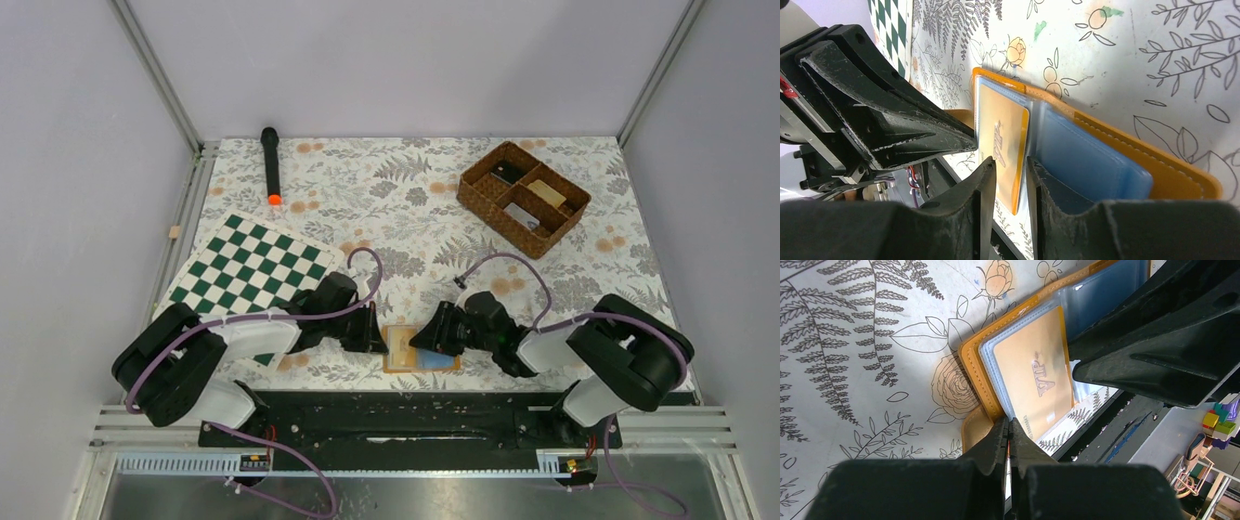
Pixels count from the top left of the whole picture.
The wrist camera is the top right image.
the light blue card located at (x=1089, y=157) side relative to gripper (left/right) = right
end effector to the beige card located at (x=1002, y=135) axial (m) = 0.016
